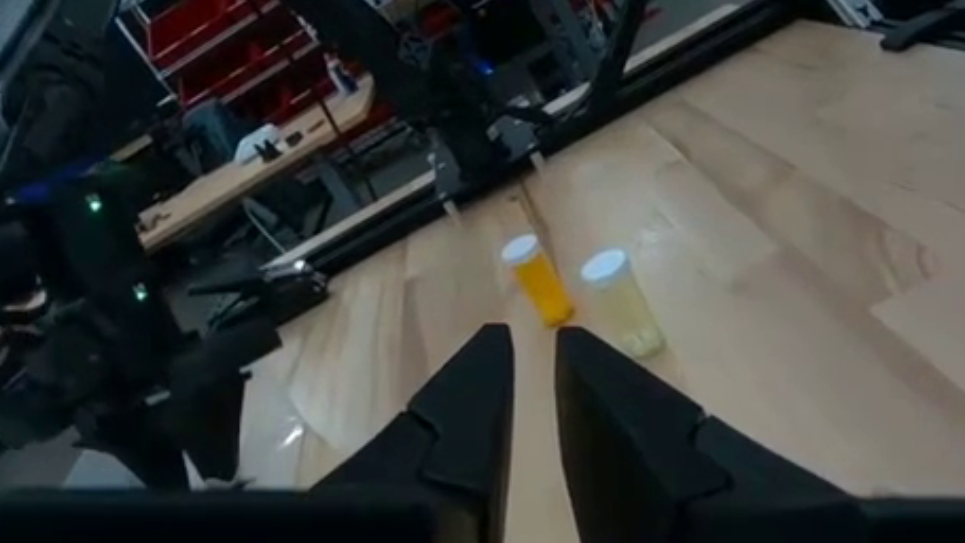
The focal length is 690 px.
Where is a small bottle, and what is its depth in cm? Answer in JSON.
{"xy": [607, 272], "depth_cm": 37.4}
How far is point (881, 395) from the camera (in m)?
0.299
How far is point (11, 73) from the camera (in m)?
0.389
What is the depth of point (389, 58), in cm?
67.2
